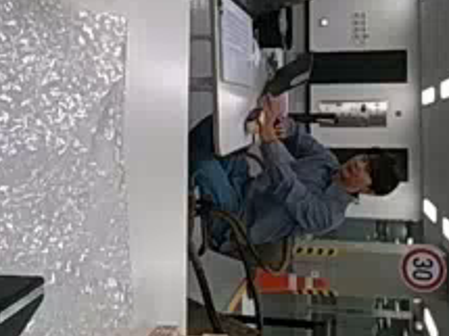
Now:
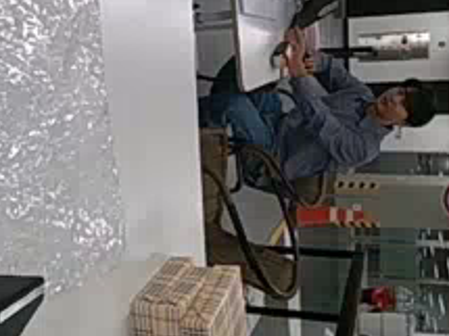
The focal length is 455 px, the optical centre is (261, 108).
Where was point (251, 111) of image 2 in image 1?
[220, 174]
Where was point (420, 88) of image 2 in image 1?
[383, 156]
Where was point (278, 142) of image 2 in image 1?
[245, 207]
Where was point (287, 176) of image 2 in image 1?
[252, 241]
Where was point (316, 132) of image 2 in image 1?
[283, 198]
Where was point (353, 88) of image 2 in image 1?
[320, 155]
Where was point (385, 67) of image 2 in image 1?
[344, 133]
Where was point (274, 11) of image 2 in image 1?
[249, 78]
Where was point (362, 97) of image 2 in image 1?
[328, 164]
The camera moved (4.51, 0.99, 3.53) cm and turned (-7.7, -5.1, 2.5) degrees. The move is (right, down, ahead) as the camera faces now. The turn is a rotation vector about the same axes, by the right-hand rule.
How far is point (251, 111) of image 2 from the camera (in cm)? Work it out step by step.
Match in image 1: (220, 174)
Lens distortion: small
Without the rotation = (220, 174) rotated by (7.7, 5.1, -2.5) degrees = (262, 113)
Shift in x = 262 - 251 = 11 px
Pixels from centre = 262 - 261 = 1 px
Depth = (focal length * move right - pixels from centre * move ahead) / shift = (455 * 4.51 - 1 * 3.53) / 11 = (2052.05 - 3.53) / 11 = 2048.52 / 11 = 186.2 cm
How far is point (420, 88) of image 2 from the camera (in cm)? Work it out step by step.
Match in image 1: (383, 156)
Lens distortion: small
Without the rotation = (383, 156) rotated by (7.7, 5.1, -2.5) degrees = (428, 89)
Shift in x = 428 - 420 = 8 px, too small to triangulate
Estimated depth ~ 190.7 cm
